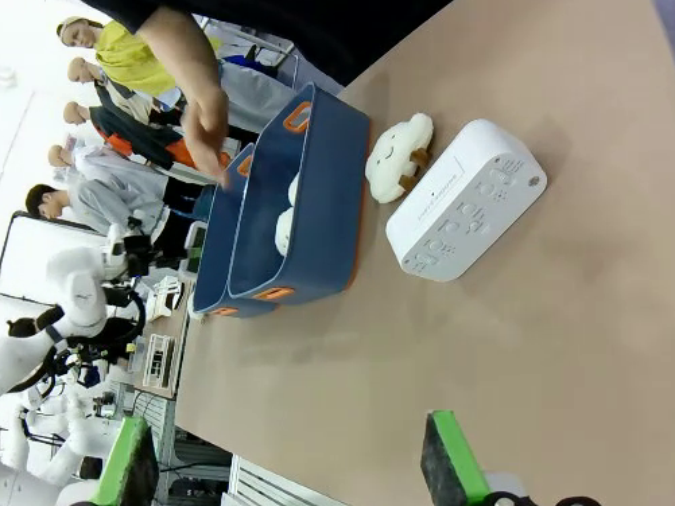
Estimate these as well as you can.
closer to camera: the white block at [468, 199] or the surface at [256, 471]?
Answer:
the white block at [468, 199]
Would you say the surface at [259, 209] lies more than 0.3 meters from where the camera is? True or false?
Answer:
true
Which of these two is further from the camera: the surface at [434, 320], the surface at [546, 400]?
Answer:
the surface at [434, 320]
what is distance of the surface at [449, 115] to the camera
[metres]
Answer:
0.505 meters
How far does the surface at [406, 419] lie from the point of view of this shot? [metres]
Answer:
0.435 meters
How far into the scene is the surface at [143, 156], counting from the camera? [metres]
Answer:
3.324 meters
